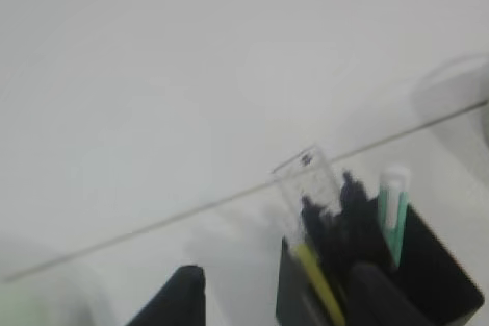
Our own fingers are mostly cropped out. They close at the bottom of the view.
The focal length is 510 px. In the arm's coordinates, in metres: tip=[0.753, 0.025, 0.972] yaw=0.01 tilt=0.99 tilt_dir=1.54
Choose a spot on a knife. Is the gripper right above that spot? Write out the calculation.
Knife: at (315, 282)
Where the gripper would land: below the picture
Error right in the picture ≈ 0.029 m
Error up in the picture ≈ 0.060 m
Picture right, in the arm's axes = (cos(yaw), sin(yaw)) = (cos(0.01), sin(0.01)) = (1.000, 0.010)
Picture up, in the arm's axes = (-sin(yaw), cos(yaw)) = (-0.010, 1.000)
Move = error right × picture right + error up × picture up = 0.029 × (1.000, 0.010) + 0.060 × (-0.010, 1.000) = (0.028, 0.060) m
Goal = tip + move = (0.753, 0.025) + (0.028, 0.060) = (0.781, 0.085) m
Distance to move = √(0.028² + 0.060²) = 0.066 m
Lined up (within 0.02 m)? 0.066 ≥ 0.02, so no
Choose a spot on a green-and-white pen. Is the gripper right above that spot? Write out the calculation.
Green-and-white pen: at (391, 206)
Where the gripper would land: below the picture
Error right in the picture ≈ 0.069 m
Error up in the picture ≈ 0.097 m
Picture right, in the arm's axes = (cos(yaw), sin(yaw)) = (cos(0.01), sin(0.01)) = (1.000, 0.010)
Picture up, in the arm's axes = (-sin(yaw), cos(yaw)) = (-0.010, 1.000)
Move = error right × picture right + error up × picture up = 0.069 × (1.000, 0.010) + 0.097 × (-0.010, 1.000) = (0.068, 0.098) m
Goal = tip + move = (0.753, 0.025) + (0.068, 0.098) = (0.821, 0.123) m
Distance to move = √(0.068² + 0.098²) = 0.119 m
Lined up (within 0.02 m)? 0.119 ≥ 0.02, so no
